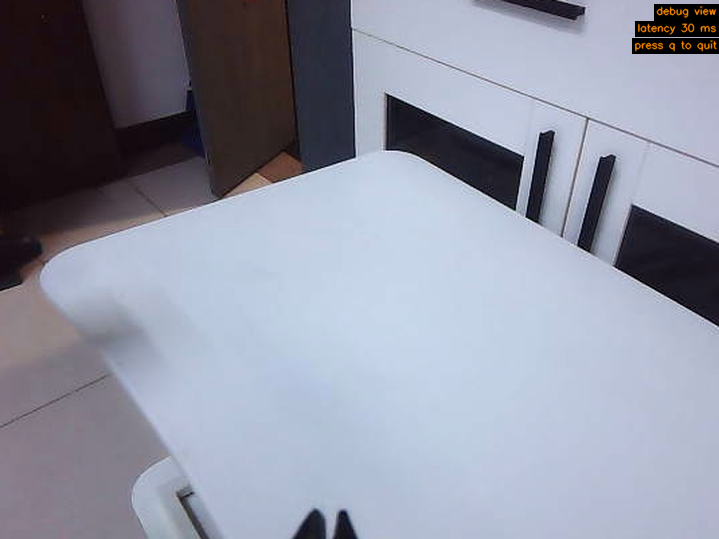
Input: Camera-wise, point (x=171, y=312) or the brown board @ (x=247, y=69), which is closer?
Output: point (x=171, y=312)
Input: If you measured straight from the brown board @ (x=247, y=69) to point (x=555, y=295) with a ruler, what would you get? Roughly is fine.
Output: 1865 mm
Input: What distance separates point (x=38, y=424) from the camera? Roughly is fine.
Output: 1386 mm
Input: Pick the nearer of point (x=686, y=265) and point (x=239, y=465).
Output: point (x=239, y=465)
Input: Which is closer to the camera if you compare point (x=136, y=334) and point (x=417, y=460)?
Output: point (x=417, y=460)
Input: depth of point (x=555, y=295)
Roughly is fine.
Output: 574 mm
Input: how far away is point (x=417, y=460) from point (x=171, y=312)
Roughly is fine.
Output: 266 mm
